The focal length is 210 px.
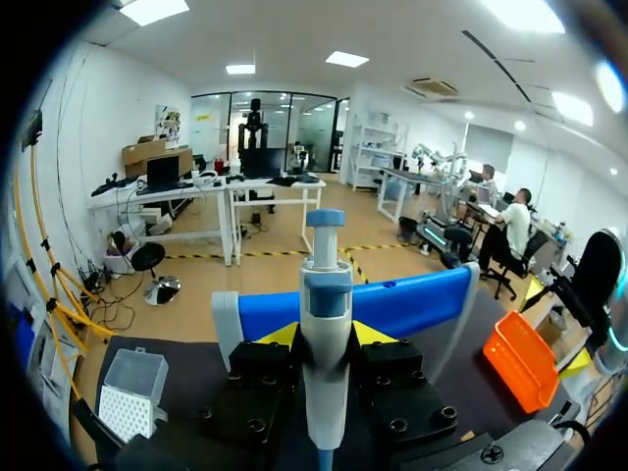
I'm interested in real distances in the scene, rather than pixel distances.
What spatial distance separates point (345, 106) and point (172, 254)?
5.329m

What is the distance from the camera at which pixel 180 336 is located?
106.3 centimetres

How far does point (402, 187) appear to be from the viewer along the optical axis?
278.6cm

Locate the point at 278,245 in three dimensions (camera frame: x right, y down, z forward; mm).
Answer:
(-479, 11, 2167)

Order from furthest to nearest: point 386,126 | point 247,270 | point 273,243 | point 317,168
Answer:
point 317,168, point 386,126, point 273,243, point 247,270

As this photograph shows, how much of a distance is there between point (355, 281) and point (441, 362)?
1547mm

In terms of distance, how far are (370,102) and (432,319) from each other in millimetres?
4972

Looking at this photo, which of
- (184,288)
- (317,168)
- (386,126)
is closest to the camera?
(184,288)

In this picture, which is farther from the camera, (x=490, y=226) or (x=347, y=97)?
(x=347, y=97)

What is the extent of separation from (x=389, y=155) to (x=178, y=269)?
462.4 centimetres

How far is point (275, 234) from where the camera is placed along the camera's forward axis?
2.386m

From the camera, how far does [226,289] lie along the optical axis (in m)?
1.534

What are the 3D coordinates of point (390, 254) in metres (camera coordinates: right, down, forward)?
(0.742, 0.111, 2.249)

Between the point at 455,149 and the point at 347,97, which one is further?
the point at 347,97

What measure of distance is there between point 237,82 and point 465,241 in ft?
19.327

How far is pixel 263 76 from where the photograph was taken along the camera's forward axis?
3.565 m

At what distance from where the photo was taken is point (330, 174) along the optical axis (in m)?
5.588

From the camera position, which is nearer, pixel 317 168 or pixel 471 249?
pixel 471 249

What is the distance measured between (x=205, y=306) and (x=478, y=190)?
2.967m

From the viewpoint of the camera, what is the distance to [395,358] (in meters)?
0.069

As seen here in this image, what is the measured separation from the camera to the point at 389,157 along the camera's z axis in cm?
441.4

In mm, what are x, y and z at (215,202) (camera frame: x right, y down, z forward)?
(-1821, -710, 3124)

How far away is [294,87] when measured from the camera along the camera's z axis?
14.137ft
